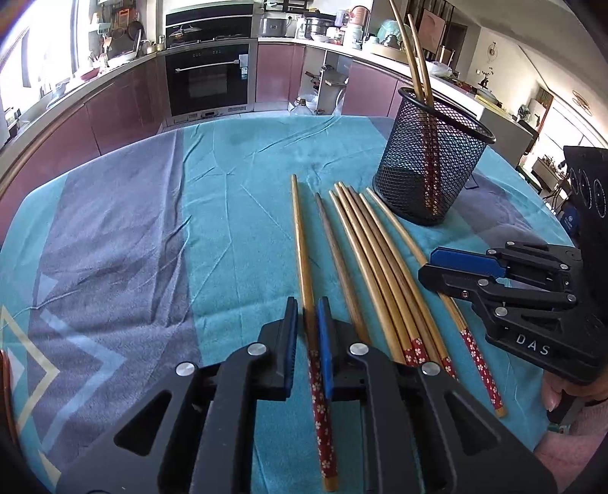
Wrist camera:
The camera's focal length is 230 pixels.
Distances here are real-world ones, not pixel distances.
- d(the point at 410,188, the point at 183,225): 17.5 cm
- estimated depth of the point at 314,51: 132.2 cm
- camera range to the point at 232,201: 17.2 cm
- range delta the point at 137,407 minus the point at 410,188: -12.8 cm
